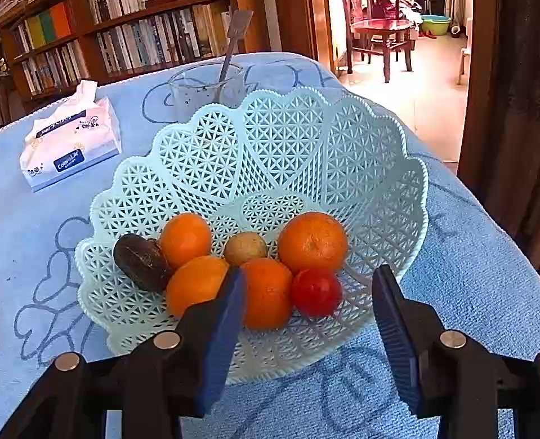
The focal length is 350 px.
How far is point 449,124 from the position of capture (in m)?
1.81

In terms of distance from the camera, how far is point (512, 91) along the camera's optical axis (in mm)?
715

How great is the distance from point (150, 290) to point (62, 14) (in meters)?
1.83

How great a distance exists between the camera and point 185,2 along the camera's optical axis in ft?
3.49

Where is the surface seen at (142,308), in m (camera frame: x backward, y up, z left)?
(-0.195, -0.054, 0.077)

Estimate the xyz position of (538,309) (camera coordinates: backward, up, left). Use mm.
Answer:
(-132, -50, -133)

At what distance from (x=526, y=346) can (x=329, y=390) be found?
0.325 feet

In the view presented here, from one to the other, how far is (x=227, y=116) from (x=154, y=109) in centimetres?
21.7

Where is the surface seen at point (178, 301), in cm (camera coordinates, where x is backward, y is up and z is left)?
(-18.3, -4.5, 5.0)

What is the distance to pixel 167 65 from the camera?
50.69 inches

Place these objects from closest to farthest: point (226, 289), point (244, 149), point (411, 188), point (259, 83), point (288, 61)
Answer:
point (226, 289), point (411, 188), point (244, 149), point (259, 83), point (288, 61)

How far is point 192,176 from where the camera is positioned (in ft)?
0.89

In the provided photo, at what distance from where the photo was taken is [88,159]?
0.35m

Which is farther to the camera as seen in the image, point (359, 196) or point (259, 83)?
point (259, 83)

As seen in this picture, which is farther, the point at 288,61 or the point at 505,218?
the point at 505,218

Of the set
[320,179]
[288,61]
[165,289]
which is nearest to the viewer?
[165,289]

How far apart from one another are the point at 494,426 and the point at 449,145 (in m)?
1.90

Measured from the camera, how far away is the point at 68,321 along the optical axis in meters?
0.21

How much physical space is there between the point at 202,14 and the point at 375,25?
186.0cm

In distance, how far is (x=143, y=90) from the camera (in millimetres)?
455

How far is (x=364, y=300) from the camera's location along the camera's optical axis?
0.519 ft

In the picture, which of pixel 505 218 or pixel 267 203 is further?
pixel 505 218

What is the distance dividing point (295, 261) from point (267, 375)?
71 mm
